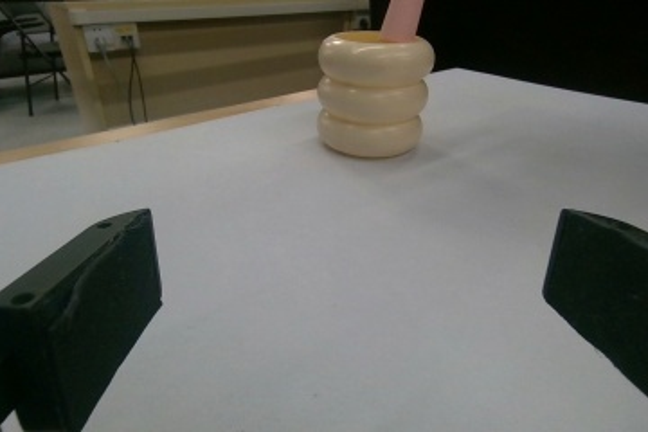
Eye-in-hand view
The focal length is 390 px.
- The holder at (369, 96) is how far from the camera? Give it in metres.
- 0.336 metres
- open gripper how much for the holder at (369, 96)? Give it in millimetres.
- 99 millimetres
